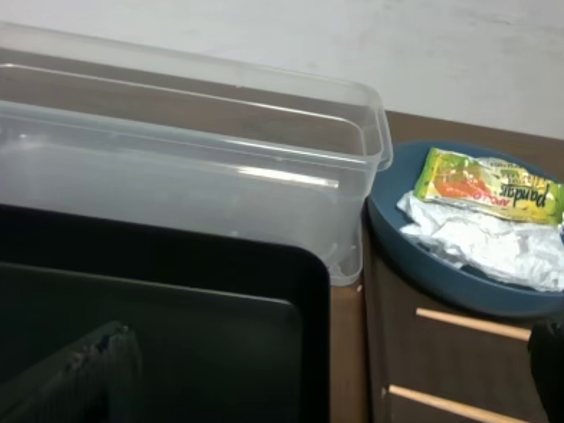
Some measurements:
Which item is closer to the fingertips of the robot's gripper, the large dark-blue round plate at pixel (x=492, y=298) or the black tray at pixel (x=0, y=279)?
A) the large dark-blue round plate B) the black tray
A) the large dark-blue round plate
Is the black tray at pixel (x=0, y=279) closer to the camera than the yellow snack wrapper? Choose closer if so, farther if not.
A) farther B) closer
B) closer
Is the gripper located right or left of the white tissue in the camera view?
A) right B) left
B) left
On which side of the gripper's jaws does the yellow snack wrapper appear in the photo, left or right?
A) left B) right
B) right
